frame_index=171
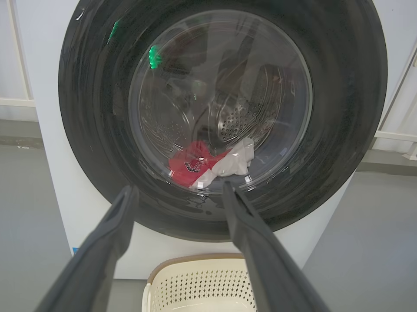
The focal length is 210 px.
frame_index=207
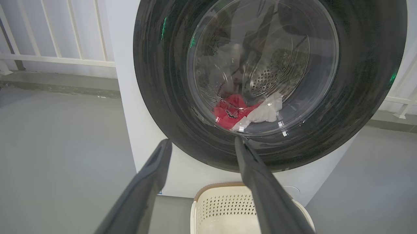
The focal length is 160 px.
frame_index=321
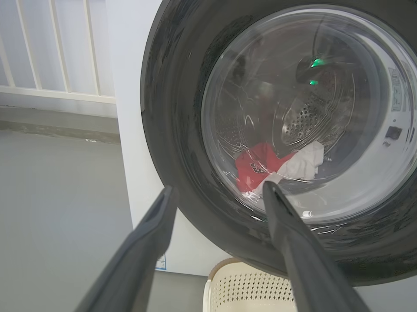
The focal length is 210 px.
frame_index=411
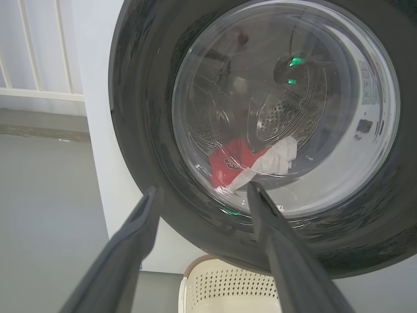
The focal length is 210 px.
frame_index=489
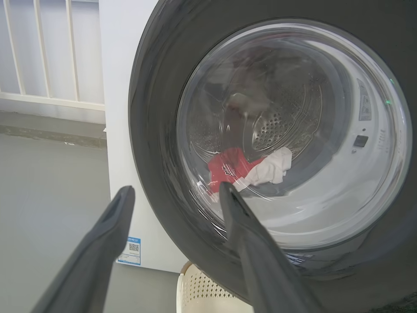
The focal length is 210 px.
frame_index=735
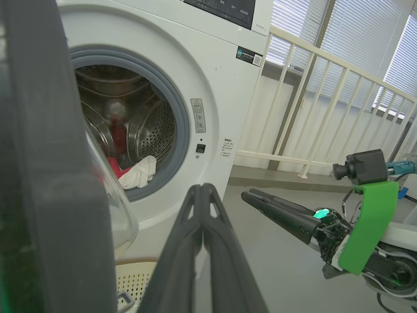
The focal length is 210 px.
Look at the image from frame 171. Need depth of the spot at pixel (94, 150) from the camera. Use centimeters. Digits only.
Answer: 30.8
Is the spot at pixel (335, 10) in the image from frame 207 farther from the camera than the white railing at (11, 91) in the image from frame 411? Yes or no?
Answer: no
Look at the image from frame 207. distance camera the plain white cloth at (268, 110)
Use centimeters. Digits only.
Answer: 40.8
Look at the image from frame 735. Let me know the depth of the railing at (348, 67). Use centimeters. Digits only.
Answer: 135.4
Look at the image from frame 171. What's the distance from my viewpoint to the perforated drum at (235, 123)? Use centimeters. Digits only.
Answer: 41.8
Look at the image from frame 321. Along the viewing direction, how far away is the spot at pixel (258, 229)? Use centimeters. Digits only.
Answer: 37.9
